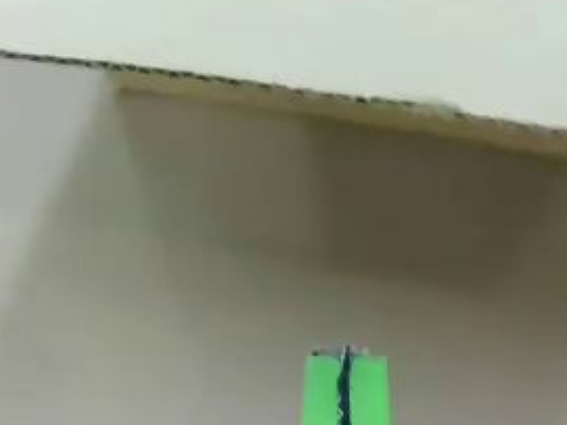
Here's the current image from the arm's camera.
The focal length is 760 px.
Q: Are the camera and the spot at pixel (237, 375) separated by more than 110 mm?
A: Yes.
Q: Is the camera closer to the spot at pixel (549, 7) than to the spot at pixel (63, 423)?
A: Yes.
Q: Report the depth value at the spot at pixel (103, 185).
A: 318 mm.
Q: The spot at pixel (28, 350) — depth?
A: 279 mm.
